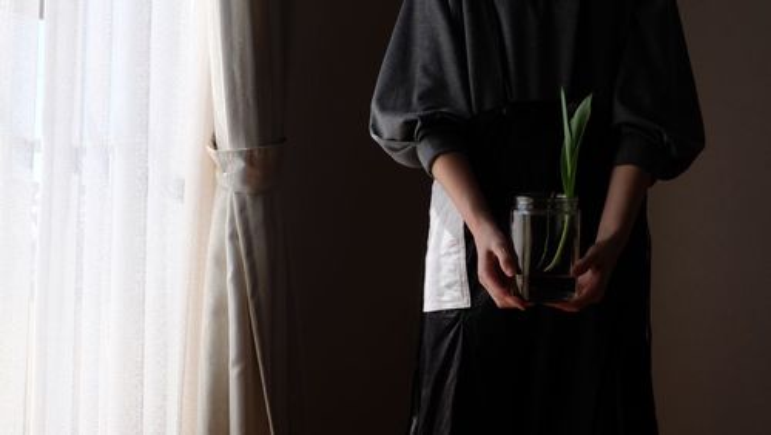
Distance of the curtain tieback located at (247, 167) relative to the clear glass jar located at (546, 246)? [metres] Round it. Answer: around 0.78 m
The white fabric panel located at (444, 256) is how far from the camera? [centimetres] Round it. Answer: around 173 cm
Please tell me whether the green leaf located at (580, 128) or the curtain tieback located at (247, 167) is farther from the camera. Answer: the curtain tieback
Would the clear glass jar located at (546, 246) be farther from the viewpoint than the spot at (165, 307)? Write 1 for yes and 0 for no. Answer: 0
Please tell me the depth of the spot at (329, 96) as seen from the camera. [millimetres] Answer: around 2622 mm
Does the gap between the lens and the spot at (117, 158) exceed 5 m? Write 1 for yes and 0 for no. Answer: 0
